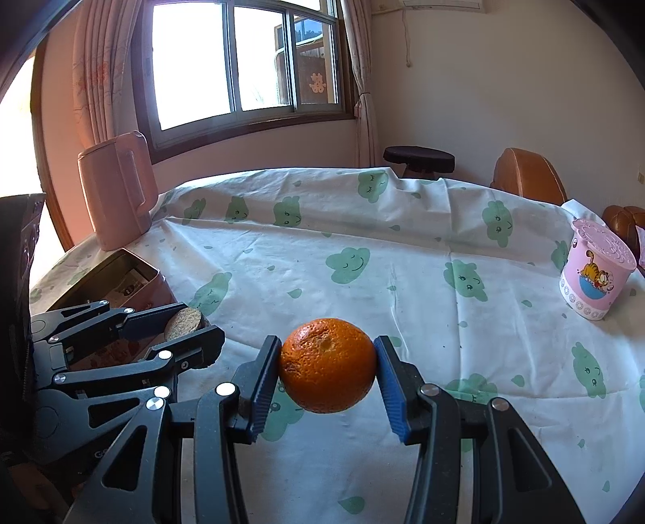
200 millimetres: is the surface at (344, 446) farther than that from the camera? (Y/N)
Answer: N
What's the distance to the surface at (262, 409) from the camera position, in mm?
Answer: Maybe 79 millimetres.
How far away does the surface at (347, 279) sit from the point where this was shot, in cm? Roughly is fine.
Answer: It's about 24 centimetres away.
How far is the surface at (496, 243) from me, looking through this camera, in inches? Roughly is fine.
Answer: The surface at (496, 243) sits about 10 inches away.
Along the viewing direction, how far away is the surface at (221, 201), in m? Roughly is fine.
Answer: Somewhere near 0.38 metres.
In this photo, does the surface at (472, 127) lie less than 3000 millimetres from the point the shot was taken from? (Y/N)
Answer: Y
